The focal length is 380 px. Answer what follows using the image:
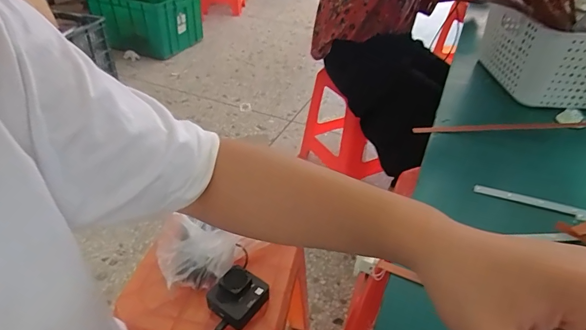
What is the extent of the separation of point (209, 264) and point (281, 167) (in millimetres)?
388

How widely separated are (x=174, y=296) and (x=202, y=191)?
37.0 centimetres

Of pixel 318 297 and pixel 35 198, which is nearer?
pixel 35 198

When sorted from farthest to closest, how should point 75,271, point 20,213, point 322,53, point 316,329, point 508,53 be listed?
point 322,53
point 316,329
point 508,53
point 75,271
point 20,213

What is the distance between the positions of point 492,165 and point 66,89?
1.750 ft

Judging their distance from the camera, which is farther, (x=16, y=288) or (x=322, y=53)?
(x=322, y=53)

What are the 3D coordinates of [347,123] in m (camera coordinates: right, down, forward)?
(0.232, -0.176, 1.599)

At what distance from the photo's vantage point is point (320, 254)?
1.299 m

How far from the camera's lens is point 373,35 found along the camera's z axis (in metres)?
1.245

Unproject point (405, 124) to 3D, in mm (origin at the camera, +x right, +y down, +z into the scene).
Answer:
(389, -140, 1299)

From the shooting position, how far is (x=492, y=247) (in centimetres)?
20.7

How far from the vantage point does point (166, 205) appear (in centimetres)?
32.6

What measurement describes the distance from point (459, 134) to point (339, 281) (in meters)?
0.801

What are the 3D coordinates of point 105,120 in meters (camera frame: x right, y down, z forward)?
(-0.127, -0.030, 0.256)

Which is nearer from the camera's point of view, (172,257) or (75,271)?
(75,271)

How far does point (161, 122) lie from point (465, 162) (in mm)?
440

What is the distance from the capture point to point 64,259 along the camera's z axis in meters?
0.253

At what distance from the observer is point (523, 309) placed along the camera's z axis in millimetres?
187

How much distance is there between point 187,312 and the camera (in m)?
0.604

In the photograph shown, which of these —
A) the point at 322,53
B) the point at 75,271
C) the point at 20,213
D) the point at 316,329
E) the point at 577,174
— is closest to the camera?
the point at 20,213

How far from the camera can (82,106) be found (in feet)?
0.801

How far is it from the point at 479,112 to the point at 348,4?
28.10 inches

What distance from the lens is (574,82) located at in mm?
581
